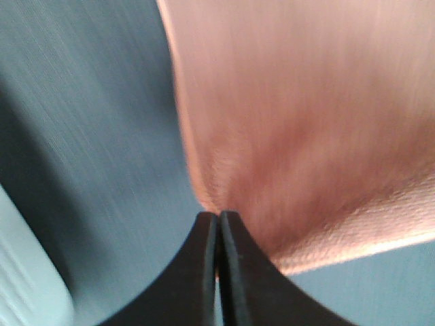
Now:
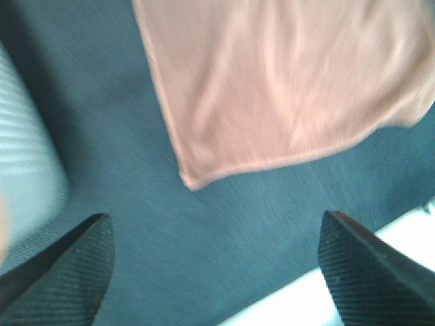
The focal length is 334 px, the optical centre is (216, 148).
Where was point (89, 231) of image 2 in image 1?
on the gripper
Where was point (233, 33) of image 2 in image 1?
[341, 11]
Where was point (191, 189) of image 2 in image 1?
hidden
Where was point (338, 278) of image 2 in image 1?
on the gripper
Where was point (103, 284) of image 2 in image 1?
on the gripper
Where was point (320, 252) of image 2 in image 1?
on the gripper
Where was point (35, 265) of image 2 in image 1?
on the gripper
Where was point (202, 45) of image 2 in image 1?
[269, 40]
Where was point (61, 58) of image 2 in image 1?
out of view
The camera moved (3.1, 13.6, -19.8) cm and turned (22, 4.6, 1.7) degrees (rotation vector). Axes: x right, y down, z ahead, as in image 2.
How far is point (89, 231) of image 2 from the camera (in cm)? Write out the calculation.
Match in image 1: it moves with the camera, so can't triangulate
Depth ≈ 9.9 cm
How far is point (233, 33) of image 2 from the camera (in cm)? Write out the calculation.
Match in image 1: (341, 11)
Lens distortion: small
With the camera's turn undone = (341, 11) rotated by (-22, -4.6, -1.7) degrees = (301, 145)
Shift in y = 145 − 33 = 112 px
Pixels from centre = 145 − 148 = -3 px
Depth = (focal length × move down − pixels from centre × move ahead) ÷ shift = (334 × 13.6 − (-3) × (-19.8)) ÷ 112 = (4542.4 − 59.4) ÷ 112 = 4483 ÷ 112 = 40.0 cm
